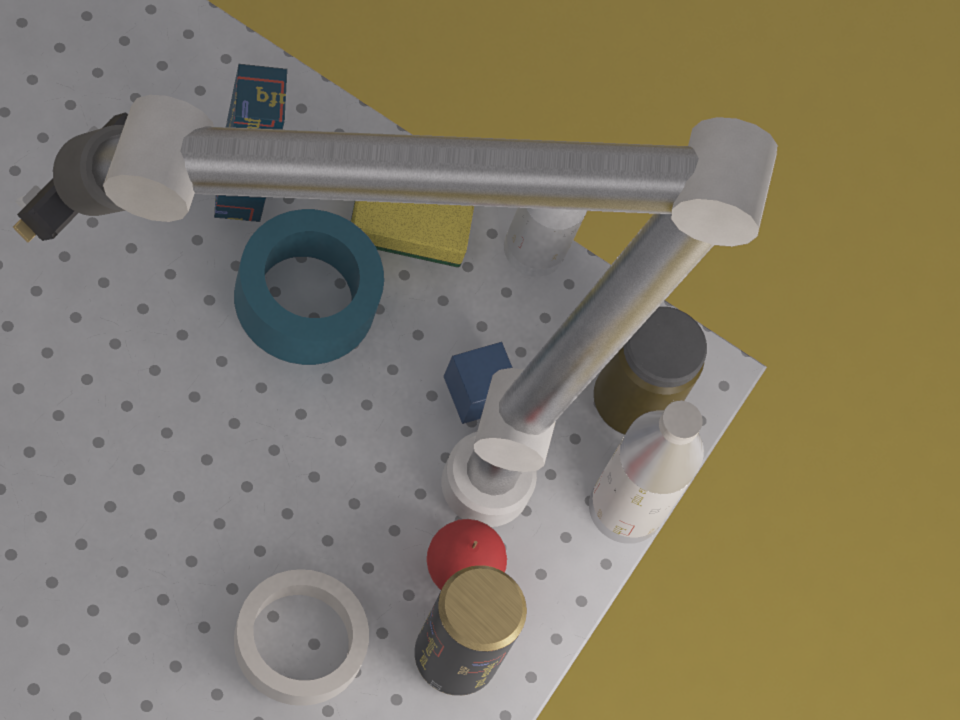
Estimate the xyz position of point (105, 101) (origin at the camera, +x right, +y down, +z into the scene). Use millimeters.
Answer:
(-307, -212, 2325)

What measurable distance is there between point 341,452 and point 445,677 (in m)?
0.21

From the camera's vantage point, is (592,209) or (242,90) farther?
(242,90)

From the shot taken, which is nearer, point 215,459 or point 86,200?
point 86,200

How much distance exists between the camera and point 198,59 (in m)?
2.36

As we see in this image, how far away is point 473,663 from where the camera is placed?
209.7 cm

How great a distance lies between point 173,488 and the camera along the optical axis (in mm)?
2203

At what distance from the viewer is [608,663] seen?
9.566 feet

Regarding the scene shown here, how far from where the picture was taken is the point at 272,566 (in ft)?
7.19

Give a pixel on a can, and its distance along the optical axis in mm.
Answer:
(470, 630), 2070 mm

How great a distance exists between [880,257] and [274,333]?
1122 millimetres

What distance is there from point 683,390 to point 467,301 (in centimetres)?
21.1

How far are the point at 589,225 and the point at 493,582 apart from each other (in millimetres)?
1078

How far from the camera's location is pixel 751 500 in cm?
301.7

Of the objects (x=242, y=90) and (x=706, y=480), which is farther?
(x=706, y=480)

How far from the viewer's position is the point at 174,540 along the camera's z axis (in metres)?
2.19

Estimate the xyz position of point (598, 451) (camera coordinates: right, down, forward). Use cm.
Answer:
(9.5, 7.3, 227.9)

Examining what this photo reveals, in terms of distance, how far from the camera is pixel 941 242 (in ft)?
10.45
